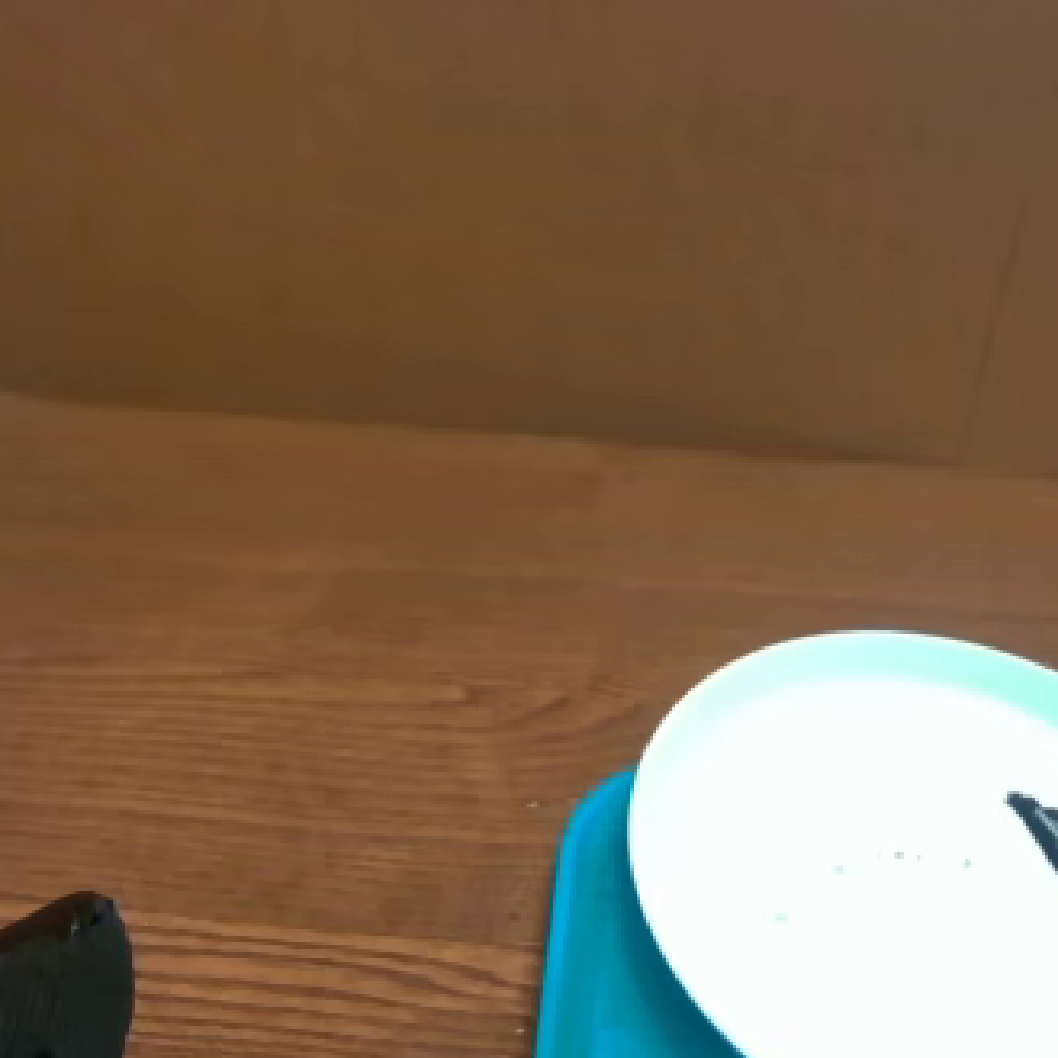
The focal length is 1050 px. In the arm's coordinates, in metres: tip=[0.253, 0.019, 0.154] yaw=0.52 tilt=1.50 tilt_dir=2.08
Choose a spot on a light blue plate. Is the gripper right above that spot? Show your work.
Light blue plate: at (940, 869)
Going straight down, the gripper lands: below the picture
Error right in the picture ≈ 0.100 m
Error up in the picture ≈ 0.159 m
Picture right, in the arm's axes = (cos(yaw), sin(yaw)) = (cos(0.52), sin(0.52)) = (0.868, 0.497)
Picture up, in the arm's axes = (-sin(yaw), cos(yaw)) = (-0.497, 0.868)
Move = error right * picture right + error up * picture up = 0.100 * (0.868, 0.497) + 0.159 * (-0.497, 0.868) = (0.008, 0.188) m
Target = tip + move = (0.253, 0.019) + (0.008, 0.188) = (0.261, 0.207) m
Distance to move = sqrt(0.008^2 + 0.188^2) = 0.188 m
Lined up (within 0.02 m)? 0.188 >= 0.02, so no
